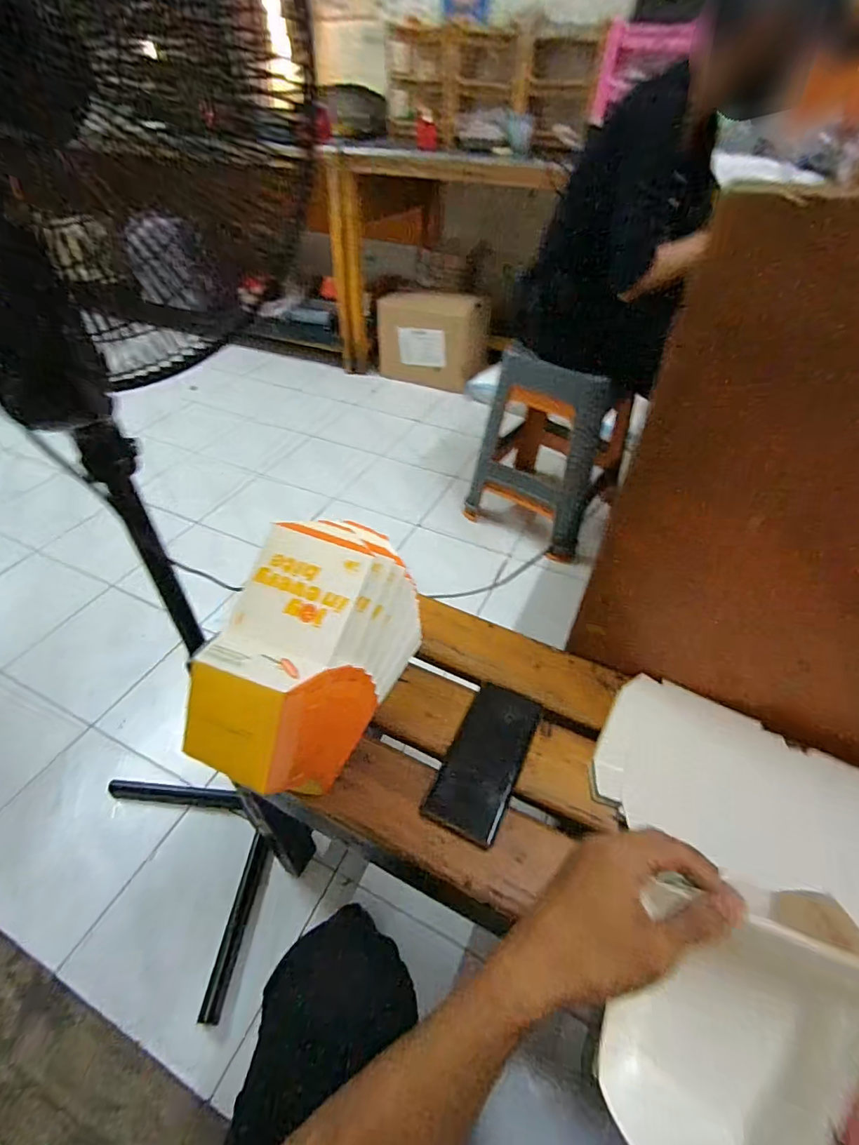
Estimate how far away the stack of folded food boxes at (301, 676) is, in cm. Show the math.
Edge pixels: (380, 533), (230, 781)
True size ≈ 27.9 cm
Size in the image = sqrt((380 - 230)^2 + (781 - 533)^2) = 290 px
Focal length ≈ 490 px
Distance from the camera = focal length * true size / size in the image = 490 * 27.9 / 290 = 47.1 cm
